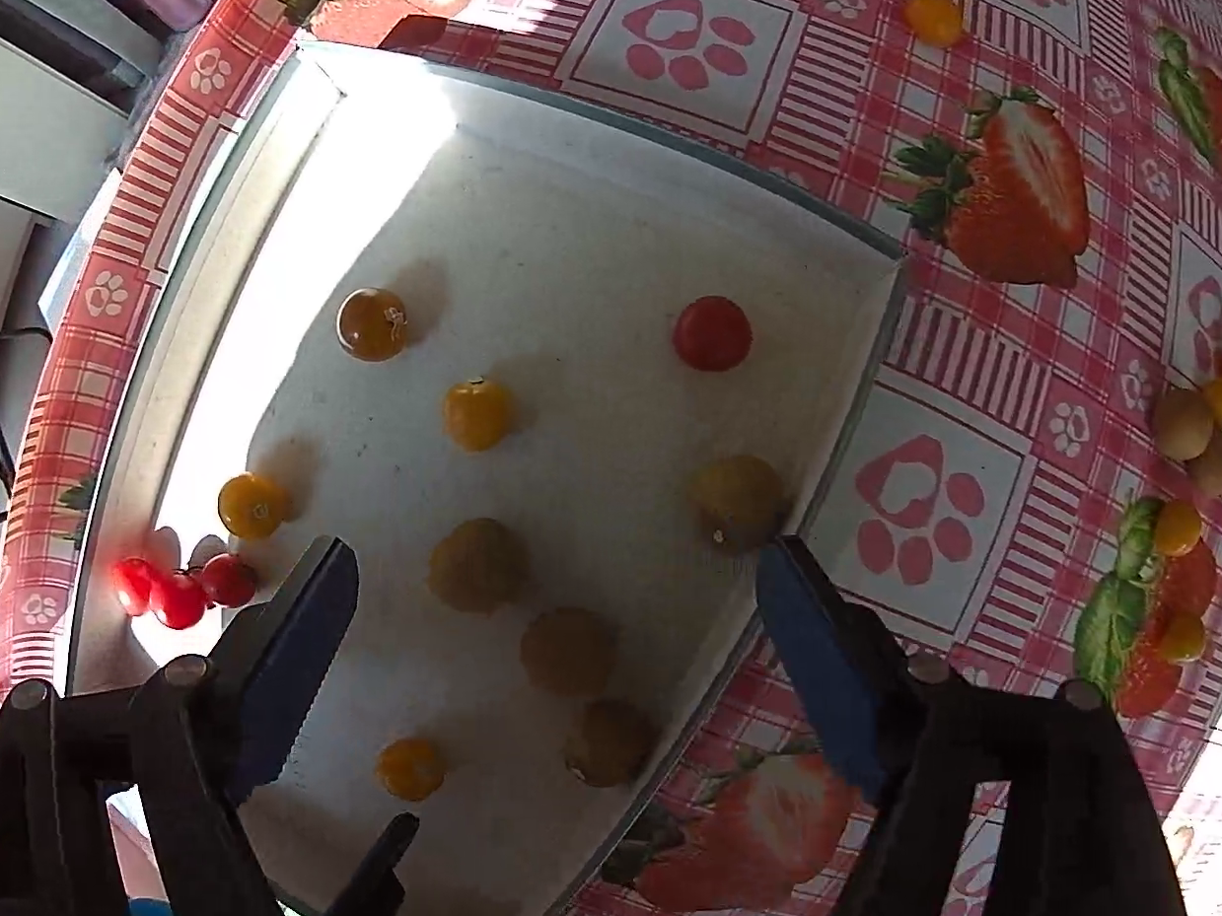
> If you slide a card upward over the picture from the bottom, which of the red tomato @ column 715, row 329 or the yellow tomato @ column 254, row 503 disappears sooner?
The yellow tomato
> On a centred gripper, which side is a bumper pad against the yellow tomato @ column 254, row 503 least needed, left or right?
Right
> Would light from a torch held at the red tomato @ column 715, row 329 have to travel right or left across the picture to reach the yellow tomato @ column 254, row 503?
Left
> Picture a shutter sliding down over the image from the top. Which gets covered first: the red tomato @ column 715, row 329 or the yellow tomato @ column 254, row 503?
The red tomato
